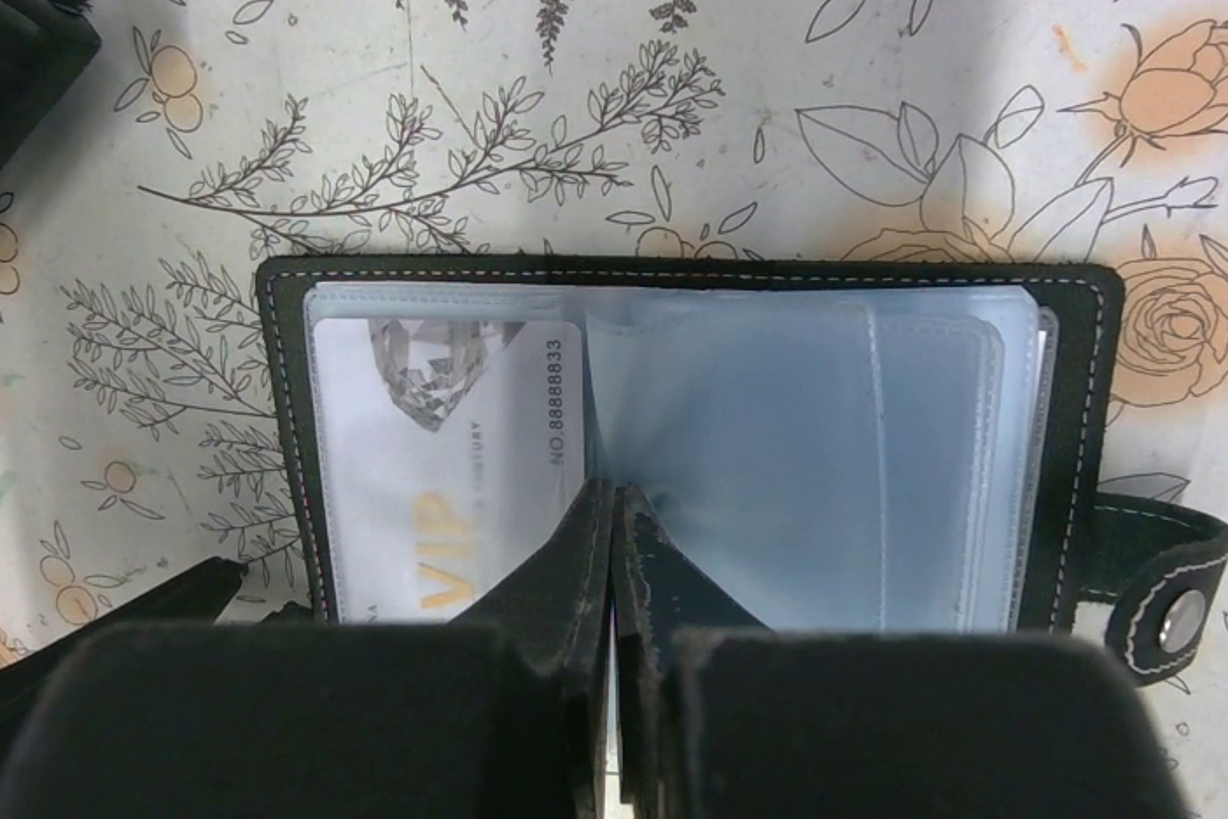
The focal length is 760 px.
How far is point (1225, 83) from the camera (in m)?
0.12
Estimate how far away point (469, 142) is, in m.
0.14
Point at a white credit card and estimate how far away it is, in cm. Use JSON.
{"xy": [448, 398], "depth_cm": 15.2}
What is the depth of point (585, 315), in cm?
14.4
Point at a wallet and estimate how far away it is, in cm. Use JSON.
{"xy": [840, 412], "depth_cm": 14.0}
